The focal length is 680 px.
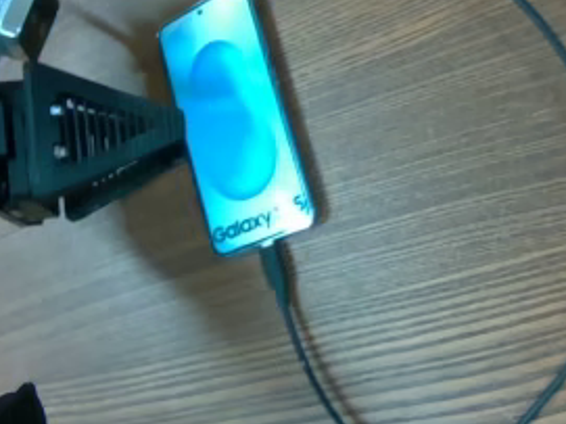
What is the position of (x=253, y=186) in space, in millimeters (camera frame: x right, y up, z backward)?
(-15, 14, -379)

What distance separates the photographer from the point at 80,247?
460 millimetres

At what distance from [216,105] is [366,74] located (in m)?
0.092

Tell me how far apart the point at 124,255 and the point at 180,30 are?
14.4cm

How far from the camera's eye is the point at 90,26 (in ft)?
1.498

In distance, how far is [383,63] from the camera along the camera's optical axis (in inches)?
13.66

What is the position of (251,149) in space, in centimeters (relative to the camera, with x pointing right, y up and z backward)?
(-1.6, 3.5, -38.0)

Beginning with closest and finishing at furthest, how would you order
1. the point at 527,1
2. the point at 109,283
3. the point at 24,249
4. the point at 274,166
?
the point at 527,1 < the point at 274,166 < the point at 109,283 < the point at 24,249

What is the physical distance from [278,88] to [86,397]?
23.7cm

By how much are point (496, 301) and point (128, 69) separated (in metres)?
0.268

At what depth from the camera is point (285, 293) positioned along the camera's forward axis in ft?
1.232

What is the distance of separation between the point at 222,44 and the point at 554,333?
0.237 metres

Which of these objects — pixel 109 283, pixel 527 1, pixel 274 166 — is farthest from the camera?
pixel 109 283

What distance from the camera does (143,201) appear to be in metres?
0.432

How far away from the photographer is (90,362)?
0.455 metres

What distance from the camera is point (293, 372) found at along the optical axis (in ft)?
1.235

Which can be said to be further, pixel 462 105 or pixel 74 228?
pixel 74 228

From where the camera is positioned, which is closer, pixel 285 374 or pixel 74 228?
pixel 285 374

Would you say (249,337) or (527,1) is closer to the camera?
(527,1)

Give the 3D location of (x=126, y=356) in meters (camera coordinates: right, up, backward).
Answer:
(-0.095, -0.089, -0.439)

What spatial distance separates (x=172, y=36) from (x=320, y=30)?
9.6cm

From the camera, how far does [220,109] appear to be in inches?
15.41

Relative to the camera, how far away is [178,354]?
0.417 meters
